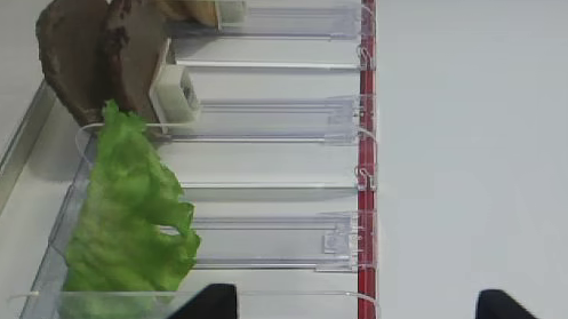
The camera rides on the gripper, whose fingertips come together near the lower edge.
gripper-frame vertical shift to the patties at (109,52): 0.03 m up
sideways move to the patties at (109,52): 0.14 m left
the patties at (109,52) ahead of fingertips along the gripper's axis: 0.22 m
